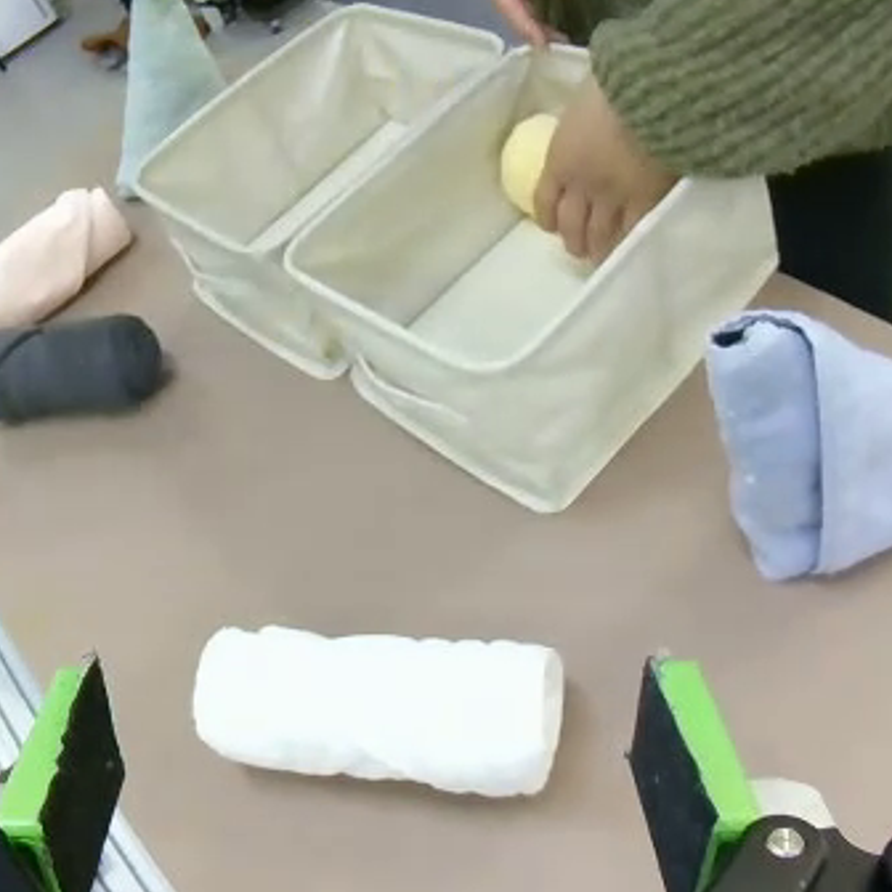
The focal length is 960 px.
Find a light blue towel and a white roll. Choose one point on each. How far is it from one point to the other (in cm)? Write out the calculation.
Light blue towel: pixel (858, 447), depth ≈ 44.6 cm
White roll: pixel (455, 718), depth ≈ 47.4 cm
Gap in the image plane ≈ 24.8 cm
Depth gap = 47.4 - 44.6 = 2.8 cm
Distance = sqrt(gap in the image plane^2 + depth gap^2) = sqrt(24.8^2 + 2.8^2) = 25.0 cm
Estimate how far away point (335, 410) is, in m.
0.737
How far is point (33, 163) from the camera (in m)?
3.134
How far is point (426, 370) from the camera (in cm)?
56.4
